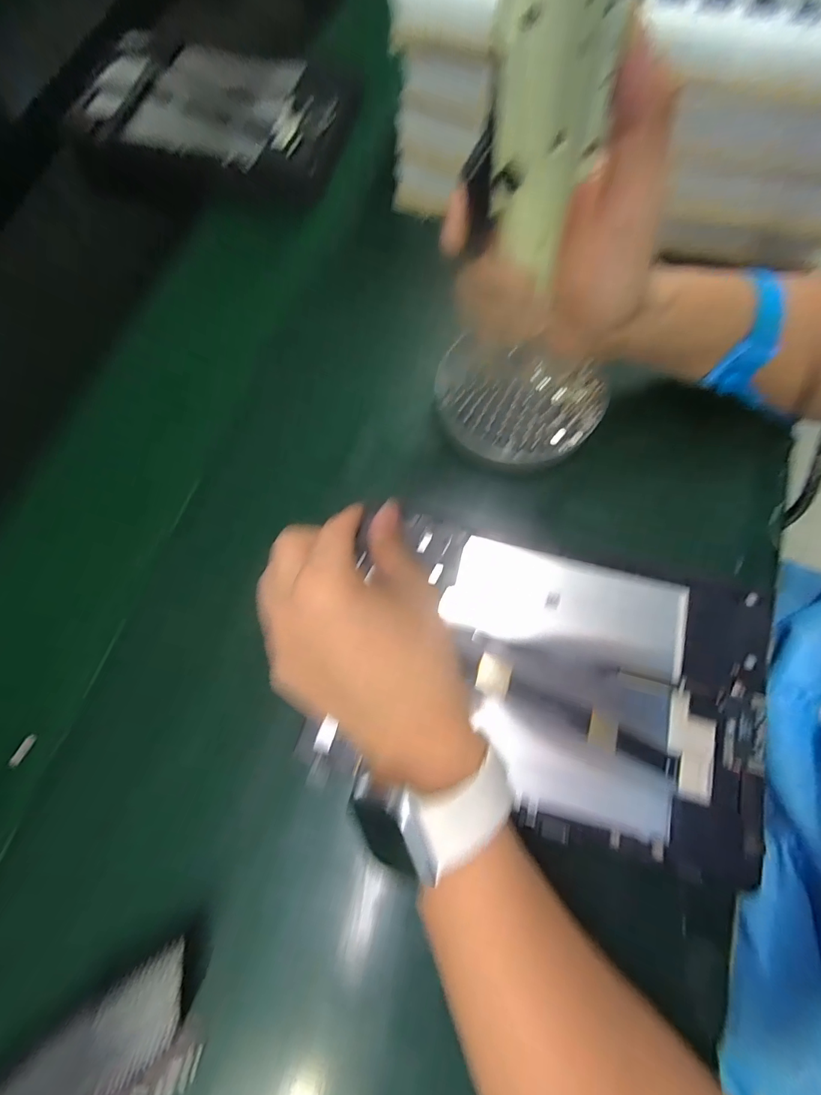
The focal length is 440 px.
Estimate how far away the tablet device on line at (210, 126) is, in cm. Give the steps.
Edge pixels: (78, 96), (342, 147)
Real size ≈ 24.2 cm
Apparent size = √((342 − 78)² + (147 − 96)²) = 269 px
Distance = focal length × real size ÷ apparent size = 440 × 24.2 ÷ 269 = 39.6 cm
